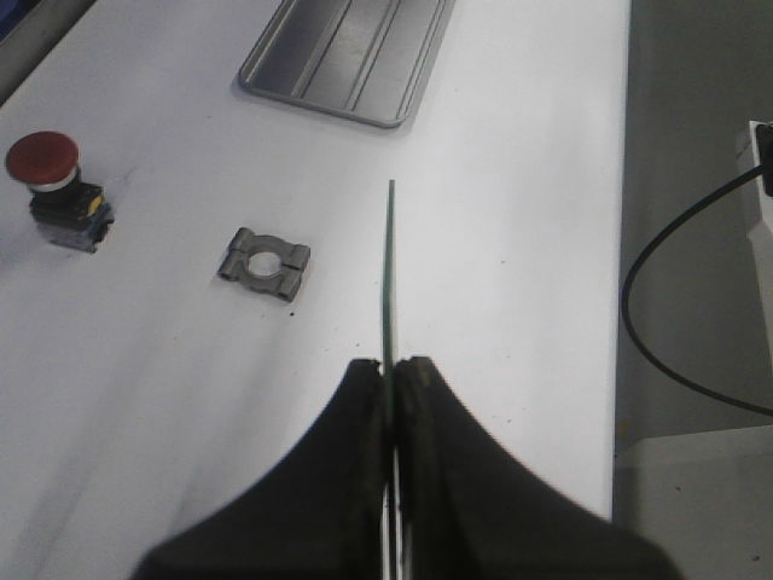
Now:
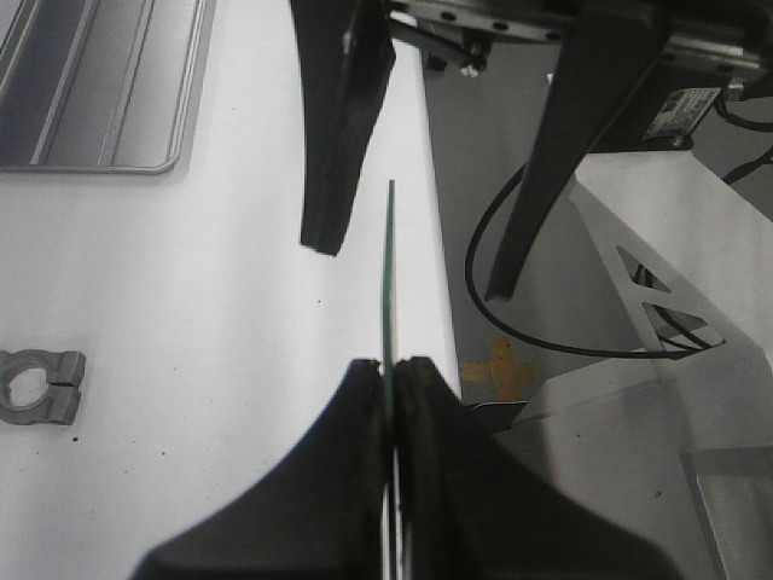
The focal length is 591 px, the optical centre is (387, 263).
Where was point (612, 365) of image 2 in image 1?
[725, 436]
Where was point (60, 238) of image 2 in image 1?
[303, 159]
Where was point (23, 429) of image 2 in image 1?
[254, 295]
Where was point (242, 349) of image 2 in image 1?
[432, 283]
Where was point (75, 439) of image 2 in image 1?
[292, 314]
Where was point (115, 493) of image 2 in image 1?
[316, 363]
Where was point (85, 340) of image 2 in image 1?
[311, 240]
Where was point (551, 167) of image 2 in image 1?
moved
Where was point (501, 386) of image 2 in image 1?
hidden
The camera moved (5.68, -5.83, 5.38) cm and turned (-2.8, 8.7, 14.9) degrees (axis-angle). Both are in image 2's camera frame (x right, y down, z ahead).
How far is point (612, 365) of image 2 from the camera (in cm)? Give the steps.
In image 1: (725, 436)
Lens distortion: small
Without the rotation = (725, 436) rotated by (2.8, -8.7, -14.9) degrees = (639, 320)
Parallax in y = 320 − 365 = -45 px
Pixels from centre = 320 − 263 = 57 px
Depth = (focal length × move down − pixels from centre × move ahead) ÷ parallax = (591 × (-5.83) − 57 × 5.38) ÷ (-45) = (-3445.53 − 306.66) ÷ (-45) = -3752.19 ÷ (-45) = 83.4 cm
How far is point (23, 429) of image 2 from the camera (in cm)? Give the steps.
In image 1: (254, 295)
Lens distortion: small
Without the rotation = (254, 295) rotated by (2.8, -8.7, -14.9) degrees = (167, 314)
Parallax in x = 167 − 23 = 144 px
Pixels from centre = 167 − 387 = -220 px
Depth = (focal length × move right − pixels from centre × move ahead) ÷ parallax = (591 × 5.68 − (-220) × 5.38) ÷ 144 = (3356.88 − (-1183.6)) ÷ 144 = 4540.48 ÷ 144 = 31.5 cm
